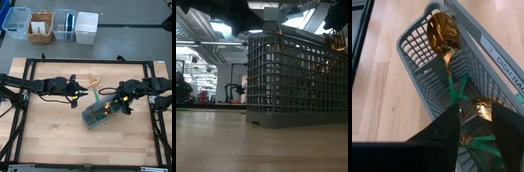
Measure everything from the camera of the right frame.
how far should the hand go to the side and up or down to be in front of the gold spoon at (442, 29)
Left: 3.3 centimeters, up: 5.3 centimeters
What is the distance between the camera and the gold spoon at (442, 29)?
18.0 centimeters
